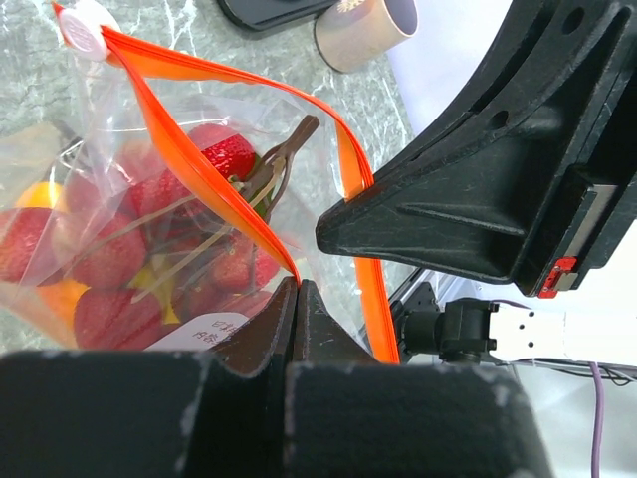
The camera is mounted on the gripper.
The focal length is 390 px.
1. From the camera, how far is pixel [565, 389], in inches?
36.1
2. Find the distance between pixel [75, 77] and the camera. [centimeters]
32.1
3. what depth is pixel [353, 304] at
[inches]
21.0
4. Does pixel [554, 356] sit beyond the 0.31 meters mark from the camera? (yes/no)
Yes
